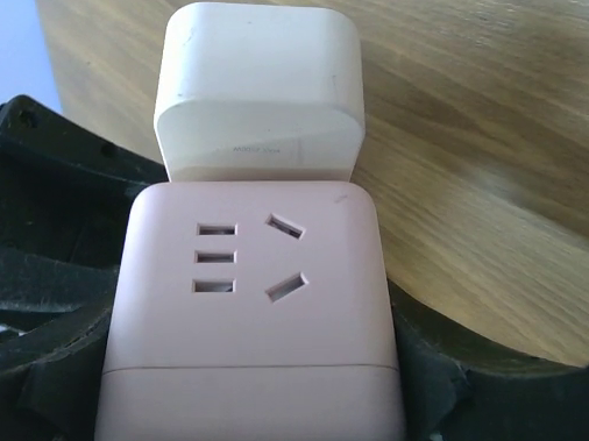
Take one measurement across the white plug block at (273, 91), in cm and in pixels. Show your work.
Physical size: about 4.7 cm
Endpoints: (157, 91), (362, 91)
Size in pixels = 362 - 157 = 205 px
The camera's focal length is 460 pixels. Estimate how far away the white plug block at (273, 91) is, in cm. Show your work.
Distance from the camera = focal length * physical size / size in pixels = 460 * 4.7 / 205 = 10.5 cm
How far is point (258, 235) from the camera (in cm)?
9.9
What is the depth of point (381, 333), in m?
0.089
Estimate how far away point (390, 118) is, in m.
0.186
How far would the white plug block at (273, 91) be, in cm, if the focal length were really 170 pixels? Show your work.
Distance from the camera = focal length * physical size / size in pixels = 170 * 4.7 / 205 = 3.9 cm
